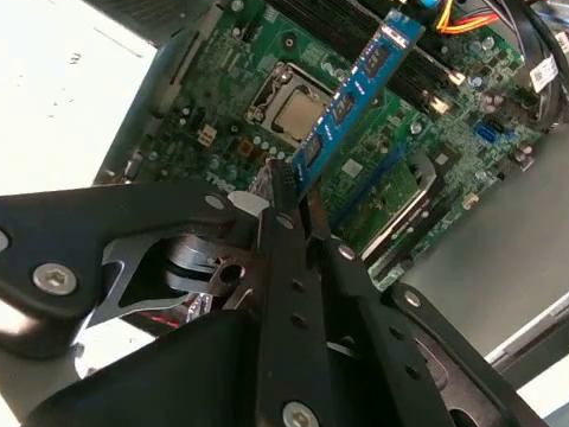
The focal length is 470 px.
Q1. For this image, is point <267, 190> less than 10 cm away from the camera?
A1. Nope.

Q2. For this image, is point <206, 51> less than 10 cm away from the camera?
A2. Nope.

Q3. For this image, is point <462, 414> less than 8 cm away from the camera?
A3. Nope.

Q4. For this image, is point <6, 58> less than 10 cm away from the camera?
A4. Nope.

